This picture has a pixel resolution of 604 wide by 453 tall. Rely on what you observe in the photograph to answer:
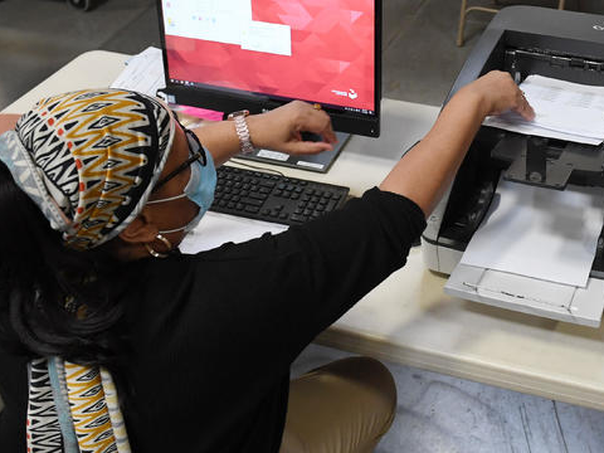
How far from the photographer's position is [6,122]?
1672mm

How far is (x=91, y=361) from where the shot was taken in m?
0.94

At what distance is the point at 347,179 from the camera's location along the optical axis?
1.54 meters

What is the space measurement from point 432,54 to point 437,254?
8.25 feet

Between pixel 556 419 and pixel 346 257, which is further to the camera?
pixel 556 419

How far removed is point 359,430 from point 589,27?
2.83ft

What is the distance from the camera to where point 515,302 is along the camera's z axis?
1.14m

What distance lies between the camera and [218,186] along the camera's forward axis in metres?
1.51

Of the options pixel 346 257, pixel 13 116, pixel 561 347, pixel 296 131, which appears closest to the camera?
pixel 346 257

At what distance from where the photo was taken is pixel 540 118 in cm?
127

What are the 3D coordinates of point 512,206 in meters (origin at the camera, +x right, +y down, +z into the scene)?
(0.36, -0.03, 1.30)

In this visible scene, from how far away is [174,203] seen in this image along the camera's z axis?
0.99 m

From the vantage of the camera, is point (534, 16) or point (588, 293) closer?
point (588, 293)

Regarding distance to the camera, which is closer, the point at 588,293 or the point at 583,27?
the point at 588,293

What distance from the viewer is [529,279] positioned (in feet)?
3.87

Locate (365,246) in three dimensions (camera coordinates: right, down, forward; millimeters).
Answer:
(82, 25, 983)

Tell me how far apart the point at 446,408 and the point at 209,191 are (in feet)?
3.82

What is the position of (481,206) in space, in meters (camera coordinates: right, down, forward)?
(0.31, -0.03, 1.29)

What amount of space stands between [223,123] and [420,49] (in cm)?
246

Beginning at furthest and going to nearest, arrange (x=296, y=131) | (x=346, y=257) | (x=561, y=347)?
(x=296, y=131) → (x=561, y=347) → (x=346, y=257)

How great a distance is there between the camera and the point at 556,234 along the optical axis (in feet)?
4.07

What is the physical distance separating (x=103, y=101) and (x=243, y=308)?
0.29 metres

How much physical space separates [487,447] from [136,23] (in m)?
3.03
